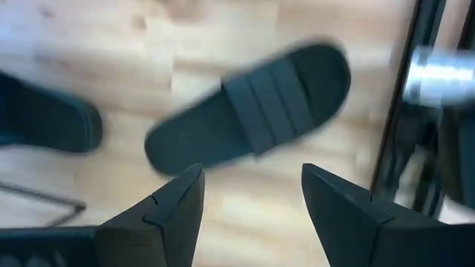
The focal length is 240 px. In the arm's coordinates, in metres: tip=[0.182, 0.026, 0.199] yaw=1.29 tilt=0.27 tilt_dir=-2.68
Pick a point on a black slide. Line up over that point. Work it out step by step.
Black slide: at (277, 100)
Spot straight below the gripper: (274, 128)
Gap right in the picture ≈ 0.003 m
Gap up in the picture ≈ 0.029 m
Picture right, in the arm's axes = (cos(yaw), sin(yaw)) = (cos(1.29), sin(1.29)) = (0.277, 0.961)
Picture up, in the arm's axes = (-sin(yaw), cos(yaw)) = (-0.961, 0.277)
Move = gap right × picture right + gap up × picture up = 0.003 × (0.277, 0.961) + 0.029 × (-0.961, 0.277) = (-0.027, 0.011) m
Goal = tip + move = (0.182, 0.026) + (-0.027, 0.011) = (0.155, 0.037) m
Distance to move = √((-0.027)² + 0.011²) = 0.029 m
Already lined up (within 0.02 m)? 0.029 ≥ 0.02, so no
